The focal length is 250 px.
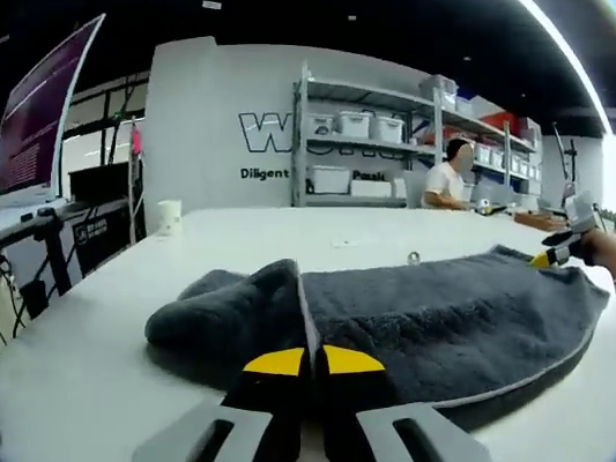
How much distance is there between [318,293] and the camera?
10.90 inches

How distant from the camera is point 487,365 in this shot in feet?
0.456

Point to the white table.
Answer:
(74, 379)

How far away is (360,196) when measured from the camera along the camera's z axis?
2468 mm

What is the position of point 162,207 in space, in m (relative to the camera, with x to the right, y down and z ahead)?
(-0.366, -0.062, 0.538)

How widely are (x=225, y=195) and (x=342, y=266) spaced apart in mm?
2477

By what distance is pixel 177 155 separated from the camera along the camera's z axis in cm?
236.0

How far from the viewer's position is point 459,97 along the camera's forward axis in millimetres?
2419

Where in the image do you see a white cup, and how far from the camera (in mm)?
(170, 216), 550 mm

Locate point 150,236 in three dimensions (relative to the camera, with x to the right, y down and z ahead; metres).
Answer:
(-0.414, 0.010, 0.551)

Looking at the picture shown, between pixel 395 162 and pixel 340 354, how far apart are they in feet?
10.621

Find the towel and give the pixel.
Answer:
[432,310]

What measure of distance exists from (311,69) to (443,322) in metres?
3.102

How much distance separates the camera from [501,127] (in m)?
3.387

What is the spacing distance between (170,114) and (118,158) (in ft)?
4.061

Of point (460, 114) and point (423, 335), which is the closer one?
point (423, 335)

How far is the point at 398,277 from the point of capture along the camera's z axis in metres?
0.329

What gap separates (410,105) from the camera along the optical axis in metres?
2.477

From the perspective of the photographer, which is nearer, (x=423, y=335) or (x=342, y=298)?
(x=423, y=335)

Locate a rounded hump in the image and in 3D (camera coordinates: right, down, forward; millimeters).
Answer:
(224, 315), at (-64, 65, 174)

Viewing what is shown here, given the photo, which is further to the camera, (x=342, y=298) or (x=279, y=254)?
(x=279, y=254)
